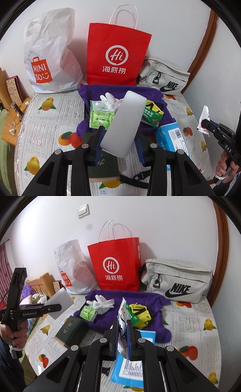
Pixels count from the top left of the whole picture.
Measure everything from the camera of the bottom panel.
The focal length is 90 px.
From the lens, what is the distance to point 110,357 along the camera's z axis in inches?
2.44

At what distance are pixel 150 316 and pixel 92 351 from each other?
0.288m

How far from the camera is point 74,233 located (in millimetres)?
455

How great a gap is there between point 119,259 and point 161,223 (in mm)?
294

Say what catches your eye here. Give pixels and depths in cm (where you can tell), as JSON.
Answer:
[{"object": "purple towel", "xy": [128, 301]}, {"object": "yellow-black cloth", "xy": [141, 315], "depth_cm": 33.2}, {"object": "white snack packet", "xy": [122, 316]}, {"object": "grey Nike bag", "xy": [177, 280], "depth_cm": 33.3}, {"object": "green packet", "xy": [132, 316]}, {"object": "fruit-print tablecloth", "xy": [196, 324], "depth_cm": 27.4}]

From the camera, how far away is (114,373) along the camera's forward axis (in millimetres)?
164

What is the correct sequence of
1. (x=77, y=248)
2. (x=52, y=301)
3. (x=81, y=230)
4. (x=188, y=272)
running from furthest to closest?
(x=81, y=230) → (x=77, y=248) → (x=188, y=272) → (x=52, y=301)

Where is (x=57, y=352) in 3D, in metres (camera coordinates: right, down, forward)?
(-0.262, 0.214, 0.255)

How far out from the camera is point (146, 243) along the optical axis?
0.406 metres

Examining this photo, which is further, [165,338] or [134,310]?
[134,310]

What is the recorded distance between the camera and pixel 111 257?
0.385m

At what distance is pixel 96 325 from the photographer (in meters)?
0.310

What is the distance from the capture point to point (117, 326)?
0.335ft

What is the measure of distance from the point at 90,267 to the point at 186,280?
0.578 meters

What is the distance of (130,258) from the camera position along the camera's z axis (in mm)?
365

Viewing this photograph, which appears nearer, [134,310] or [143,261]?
[134,310]

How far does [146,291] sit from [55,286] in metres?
0.931

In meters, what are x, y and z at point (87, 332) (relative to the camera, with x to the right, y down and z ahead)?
(-0.137, 0.133, 0.331)
